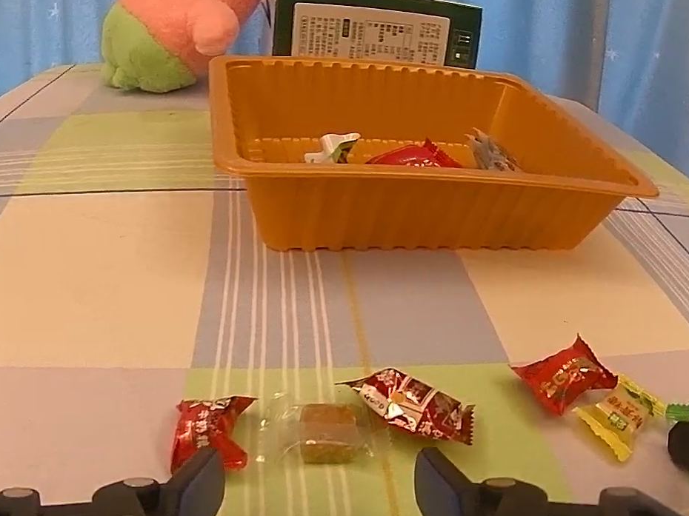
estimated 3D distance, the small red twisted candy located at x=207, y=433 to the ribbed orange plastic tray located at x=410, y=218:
17.5 cm
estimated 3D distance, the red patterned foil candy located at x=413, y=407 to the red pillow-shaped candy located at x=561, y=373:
7.6 cm
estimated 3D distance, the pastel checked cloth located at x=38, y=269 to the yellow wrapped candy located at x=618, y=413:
30.1 cm
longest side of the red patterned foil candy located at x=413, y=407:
5.0 cm
